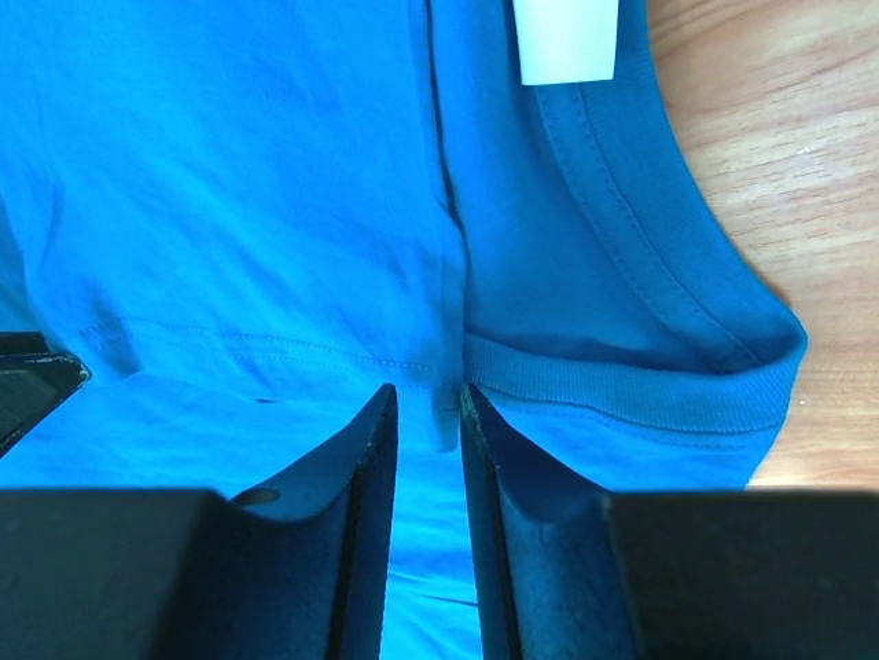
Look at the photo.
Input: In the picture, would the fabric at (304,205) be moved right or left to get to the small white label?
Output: right
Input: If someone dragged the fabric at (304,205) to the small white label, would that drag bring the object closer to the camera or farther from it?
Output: closer
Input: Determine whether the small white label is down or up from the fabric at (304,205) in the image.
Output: up
